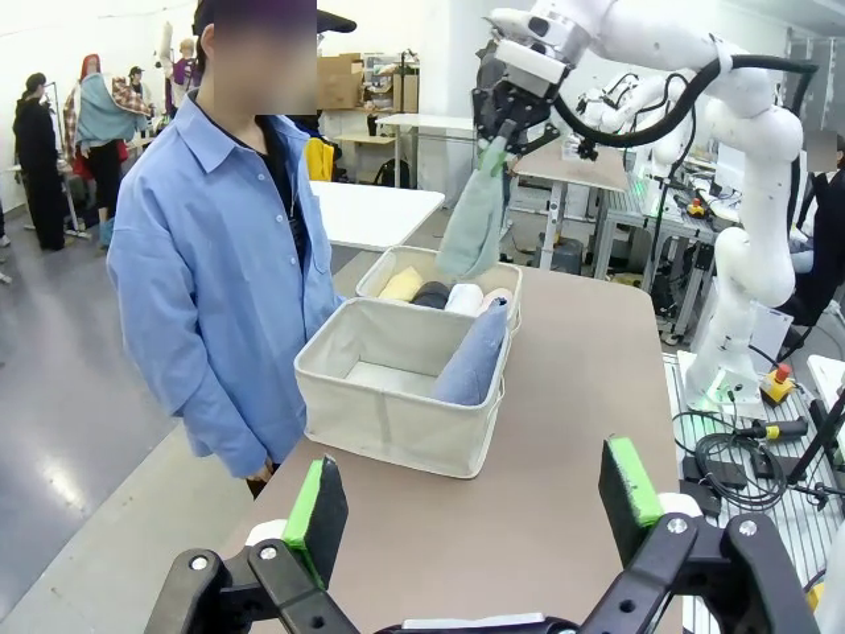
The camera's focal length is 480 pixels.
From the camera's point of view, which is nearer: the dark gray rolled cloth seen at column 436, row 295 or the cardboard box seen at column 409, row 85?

dark gray rolled cloth

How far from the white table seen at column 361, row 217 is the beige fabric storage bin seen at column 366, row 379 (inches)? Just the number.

34.9

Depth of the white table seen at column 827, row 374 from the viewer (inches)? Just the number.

38.3

